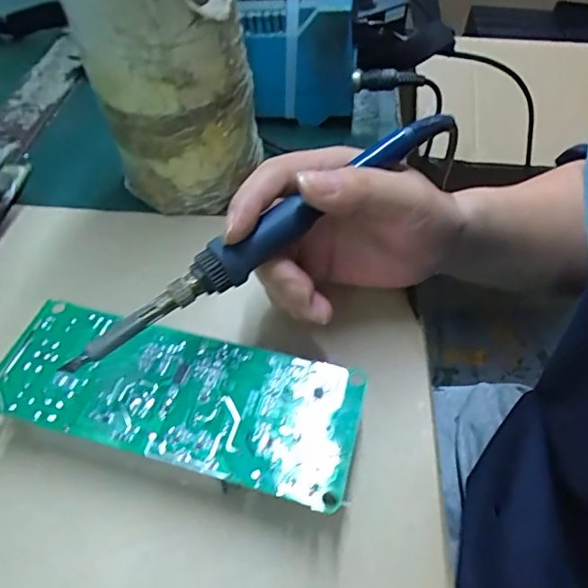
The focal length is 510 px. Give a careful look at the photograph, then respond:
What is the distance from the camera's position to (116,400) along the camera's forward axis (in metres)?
0.226

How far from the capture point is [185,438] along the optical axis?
0.215 meters

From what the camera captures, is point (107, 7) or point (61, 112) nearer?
point (107, 7)

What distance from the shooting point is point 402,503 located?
223 millimetres

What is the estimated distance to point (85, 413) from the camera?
8.76 inches

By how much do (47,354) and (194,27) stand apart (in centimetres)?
17.9

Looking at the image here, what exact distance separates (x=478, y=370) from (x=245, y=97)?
1007 mm

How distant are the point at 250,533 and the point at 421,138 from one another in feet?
0.647

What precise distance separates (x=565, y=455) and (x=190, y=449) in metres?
0.236

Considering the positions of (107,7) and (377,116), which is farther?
(377,116)

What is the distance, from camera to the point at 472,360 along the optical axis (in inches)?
45.92

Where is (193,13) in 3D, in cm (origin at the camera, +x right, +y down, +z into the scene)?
(-5.0, -14.1, 25.5)

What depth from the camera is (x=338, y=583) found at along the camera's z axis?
0.674 feet

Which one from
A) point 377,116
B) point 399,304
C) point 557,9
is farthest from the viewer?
point 557,9

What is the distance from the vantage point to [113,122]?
306 millimetres

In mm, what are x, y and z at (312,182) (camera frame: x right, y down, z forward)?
(8, -46, 212)

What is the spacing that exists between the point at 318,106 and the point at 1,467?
1.090 feet

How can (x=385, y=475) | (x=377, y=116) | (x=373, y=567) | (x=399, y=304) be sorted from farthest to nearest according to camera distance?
1. (x=377, y=116)
2. (x=399, y=304)
3. (x=385, y=475)
4. (x=373, y=567)

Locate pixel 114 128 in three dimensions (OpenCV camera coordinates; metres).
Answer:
(-0.109, -0.101, 0.309)

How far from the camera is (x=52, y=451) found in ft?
0.781

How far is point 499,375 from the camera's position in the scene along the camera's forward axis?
1.168 meters

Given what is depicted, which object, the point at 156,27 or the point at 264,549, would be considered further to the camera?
the point at 156,27

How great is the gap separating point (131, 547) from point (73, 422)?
5.8 centimetres
